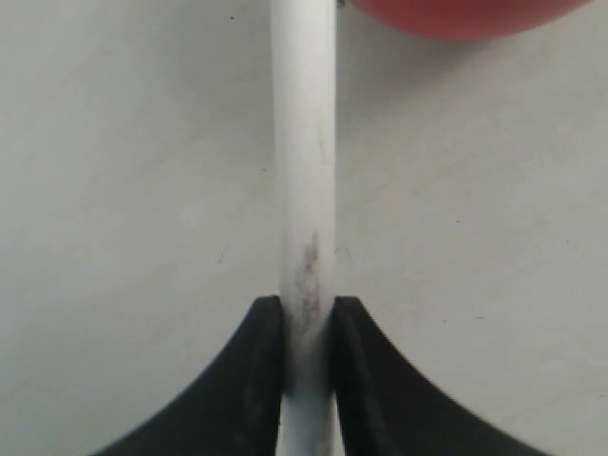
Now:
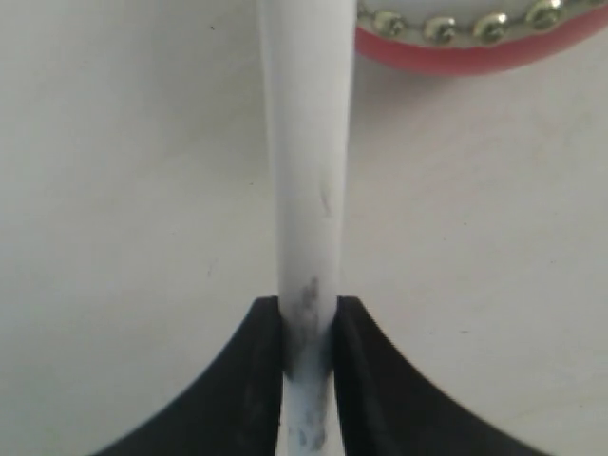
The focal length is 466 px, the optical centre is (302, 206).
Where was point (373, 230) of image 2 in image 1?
[382, 215]
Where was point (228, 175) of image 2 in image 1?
[241, 161]
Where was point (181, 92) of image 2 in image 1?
[199, 80]
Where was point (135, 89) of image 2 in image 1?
[155, 78]
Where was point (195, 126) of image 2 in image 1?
[211, 113]
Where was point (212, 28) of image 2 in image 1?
[231, 18]
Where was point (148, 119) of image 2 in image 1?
[166, 106]
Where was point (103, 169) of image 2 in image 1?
[120, 156]
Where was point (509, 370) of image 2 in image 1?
[517, 361]
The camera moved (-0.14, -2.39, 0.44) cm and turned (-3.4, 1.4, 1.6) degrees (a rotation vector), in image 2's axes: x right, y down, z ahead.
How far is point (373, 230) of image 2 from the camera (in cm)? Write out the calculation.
In image 1: (382, 215)
Lens distortion: small
Without the rotation = (382, 215) rotated by (3.4, -1.4, -1.6) degrees = (370, 185)
Parallax in y = 185 - 230 = -45 px
Pixels from centre = 185 - 206 = -21 px
Depth = (focal length * move down - pixels from centre * move ahead) / parallax = (466 * (-2.39) - (-21) * 0.44) / (-45) = (-1113.74 - (-9.24)) / (-45) = -1104.5 / (-45) = 24.5 cm
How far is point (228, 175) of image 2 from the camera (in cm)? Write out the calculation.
In image 1: (241, 161)
Lens distortion: small
Without the rotation = (241, 161) rotated by (3.4, -1.4, -1.6) degrees = (227, 135)
Parallax in y = 135 - 175 = -40 px
Pixels from centre = 135 - 206 = -71 px
Depth = (focal length * move down - pixels from centre * move ahead) / parallax = (466 * (-2.39) - (-71) * 0.44) / (-40) = (-1113.74 - (-31.24)) / (-40) = -1082.5 / (-40) = 27.1 cm
